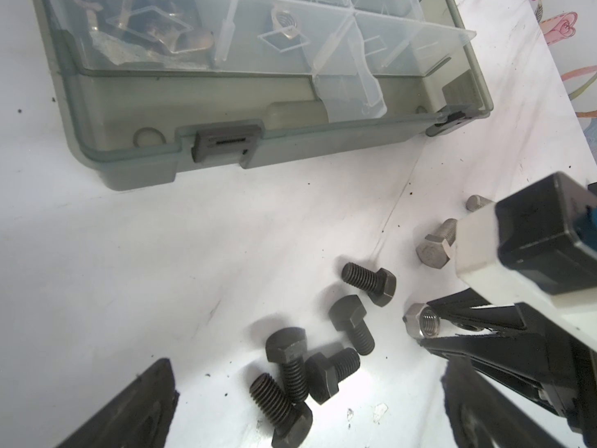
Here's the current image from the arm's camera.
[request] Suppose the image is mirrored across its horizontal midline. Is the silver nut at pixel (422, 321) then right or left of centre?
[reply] right
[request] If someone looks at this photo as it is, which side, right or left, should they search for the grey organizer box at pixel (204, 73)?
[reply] left
